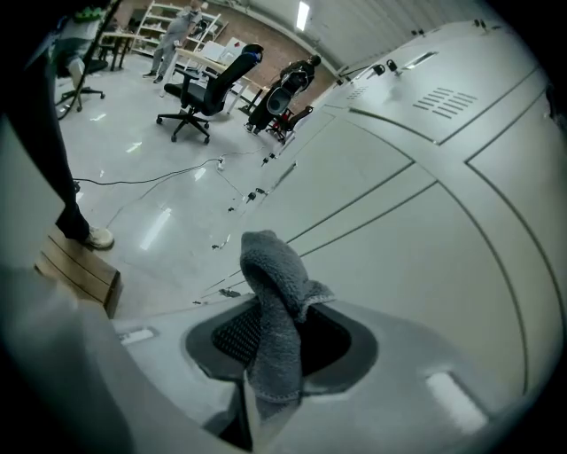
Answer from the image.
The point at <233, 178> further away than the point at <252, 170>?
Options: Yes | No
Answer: No
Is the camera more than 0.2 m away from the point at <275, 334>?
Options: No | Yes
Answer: No
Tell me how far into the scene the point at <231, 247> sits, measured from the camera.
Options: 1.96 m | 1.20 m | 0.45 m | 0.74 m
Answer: 0.45 m
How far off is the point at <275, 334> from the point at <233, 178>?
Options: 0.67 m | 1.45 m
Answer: 1.45 m
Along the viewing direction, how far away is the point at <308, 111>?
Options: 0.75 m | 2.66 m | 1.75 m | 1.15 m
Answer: 2.66 m
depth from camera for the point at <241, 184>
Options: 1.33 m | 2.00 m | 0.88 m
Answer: 1.33 m
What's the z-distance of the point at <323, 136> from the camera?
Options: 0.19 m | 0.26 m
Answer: 0.26 m
